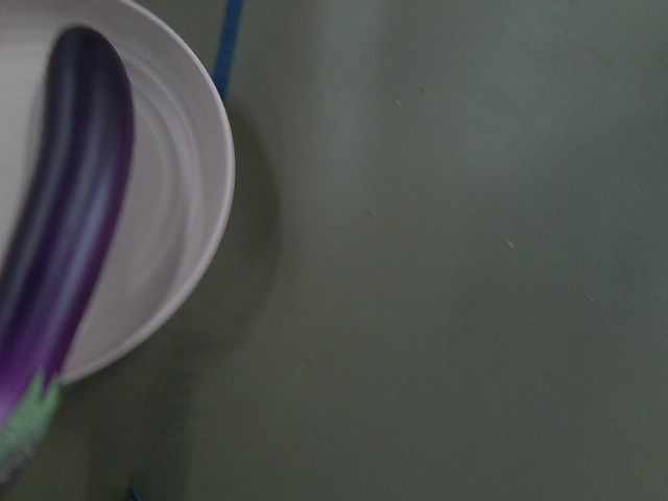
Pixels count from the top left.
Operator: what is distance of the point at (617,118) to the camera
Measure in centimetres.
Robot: About 30.7 centimeters
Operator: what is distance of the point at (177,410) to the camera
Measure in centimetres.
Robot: About 26.1 centimeters
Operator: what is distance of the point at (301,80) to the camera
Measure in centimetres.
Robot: About 29.1 centimeters
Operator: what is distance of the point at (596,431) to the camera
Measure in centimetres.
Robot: About 27.9 centimeters
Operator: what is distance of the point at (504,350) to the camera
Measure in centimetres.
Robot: About 27.9 centimeters
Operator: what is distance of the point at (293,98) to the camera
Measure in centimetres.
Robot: About 28.9 centimeters
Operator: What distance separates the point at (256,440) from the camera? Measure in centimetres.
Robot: About 26.2 centimeters
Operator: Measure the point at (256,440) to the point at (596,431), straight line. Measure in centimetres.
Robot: About 19.4 centimeters
